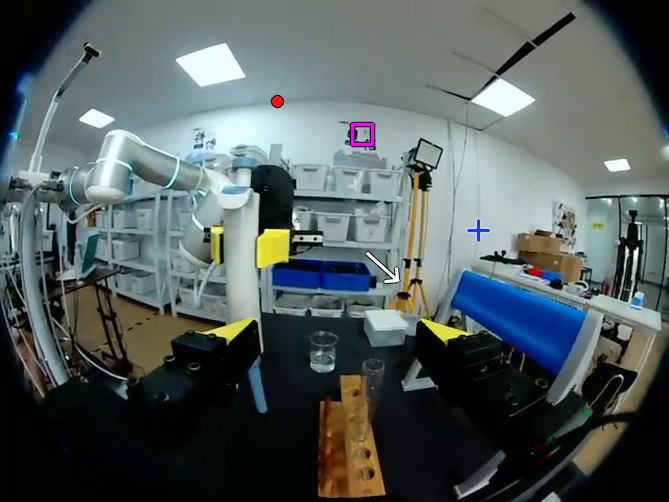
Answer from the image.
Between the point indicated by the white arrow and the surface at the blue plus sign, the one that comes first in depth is the point indicated by the white arrow.
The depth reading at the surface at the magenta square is 7.7 feet.
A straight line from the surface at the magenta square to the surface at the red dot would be 3.8 feet long.
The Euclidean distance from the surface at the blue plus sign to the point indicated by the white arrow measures 4.9 feet.
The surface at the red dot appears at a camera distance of 7.4 feet.
